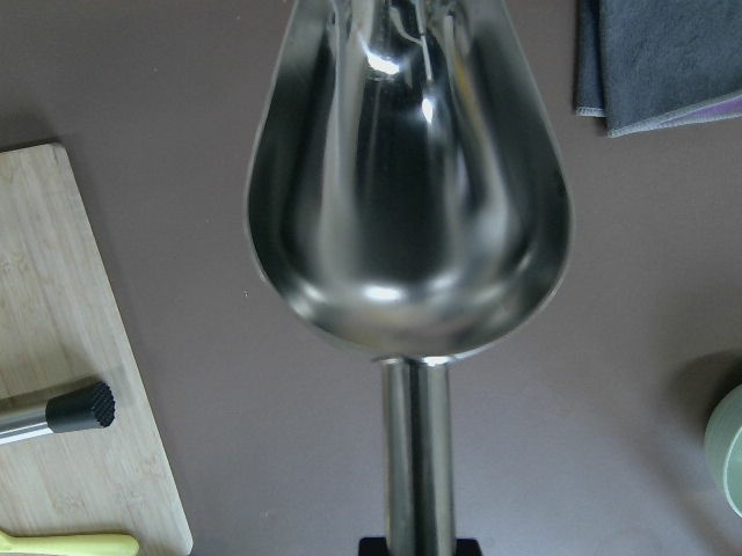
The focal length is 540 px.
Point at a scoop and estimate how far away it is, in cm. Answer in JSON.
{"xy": [408, 205], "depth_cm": 11.8}
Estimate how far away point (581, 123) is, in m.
0.397
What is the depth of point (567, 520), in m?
0.480
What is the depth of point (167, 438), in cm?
42.0
